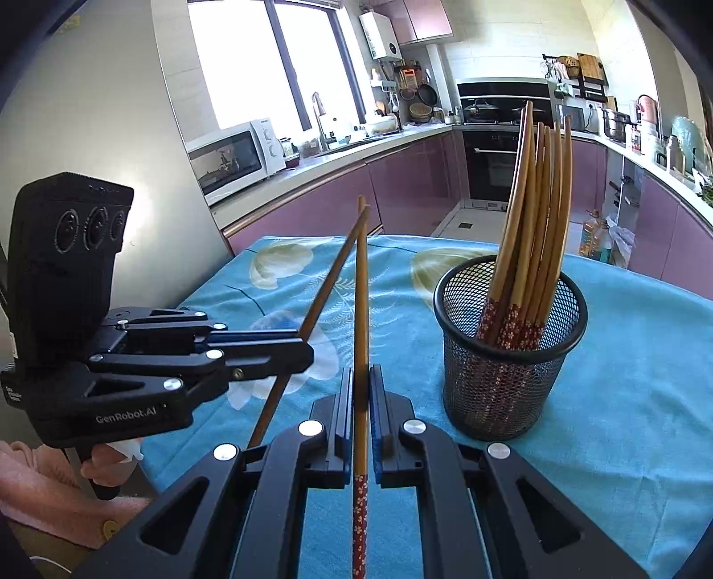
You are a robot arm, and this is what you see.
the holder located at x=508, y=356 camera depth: 105 millimeters
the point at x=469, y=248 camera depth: 322 millimeters
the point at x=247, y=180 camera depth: 858 millimeters
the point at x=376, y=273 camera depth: 350 millimeters
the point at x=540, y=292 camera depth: 137 millimeters
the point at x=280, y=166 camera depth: 956 millimeters
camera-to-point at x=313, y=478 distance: 66 millimeters
